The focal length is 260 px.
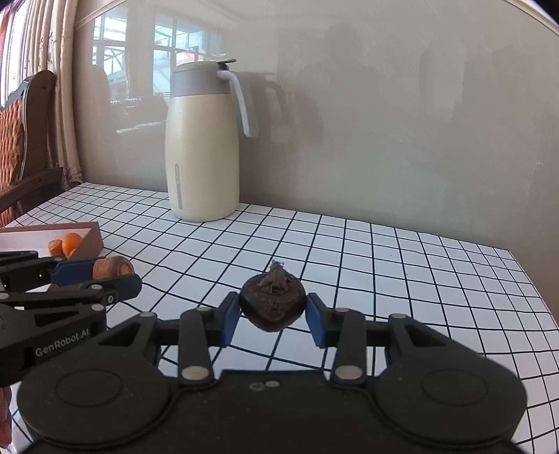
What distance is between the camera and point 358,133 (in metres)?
0.42

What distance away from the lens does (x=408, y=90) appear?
1.172 feet

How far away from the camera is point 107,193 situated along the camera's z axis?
1.838ft

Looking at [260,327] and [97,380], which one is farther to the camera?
[260,327]

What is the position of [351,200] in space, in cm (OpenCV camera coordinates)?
(15.0, -7.0, 48.1)

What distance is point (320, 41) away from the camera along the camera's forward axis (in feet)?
1.19

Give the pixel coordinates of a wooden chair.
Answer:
(21, 139)

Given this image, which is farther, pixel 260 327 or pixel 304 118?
pixel 304 118

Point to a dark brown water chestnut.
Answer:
[271, 304]

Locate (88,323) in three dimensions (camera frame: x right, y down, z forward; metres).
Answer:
(-0.089, 0.041, 0.097)

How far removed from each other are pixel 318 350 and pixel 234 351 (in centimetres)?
7.8

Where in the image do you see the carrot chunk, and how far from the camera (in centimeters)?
[111,267], 16.5 centimeters

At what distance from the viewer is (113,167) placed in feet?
2.06

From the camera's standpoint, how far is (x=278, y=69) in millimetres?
409

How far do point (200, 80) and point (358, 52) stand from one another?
27.3cm

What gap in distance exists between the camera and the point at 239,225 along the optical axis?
17.20 inches

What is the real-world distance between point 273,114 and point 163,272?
13.39 inches

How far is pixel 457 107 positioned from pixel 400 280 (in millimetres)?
331

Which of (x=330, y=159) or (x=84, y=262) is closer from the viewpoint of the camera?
(x=84, y=262)

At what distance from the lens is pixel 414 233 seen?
0.44m
